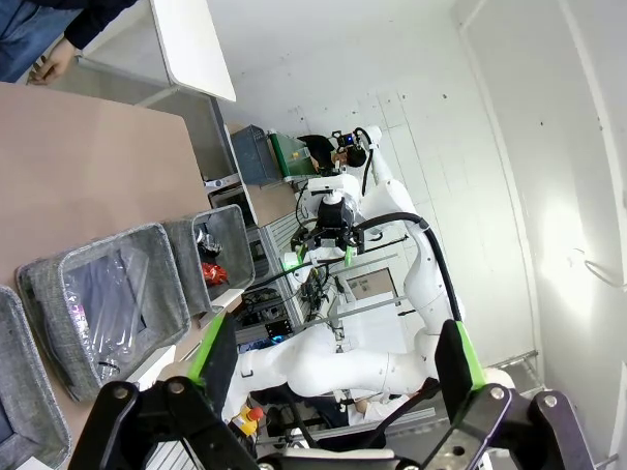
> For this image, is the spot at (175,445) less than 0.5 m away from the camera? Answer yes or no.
No.
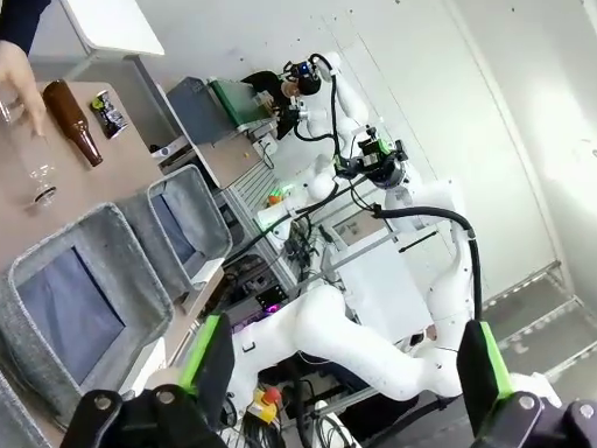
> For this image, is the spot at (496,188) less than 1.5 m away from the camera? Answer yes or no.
No.
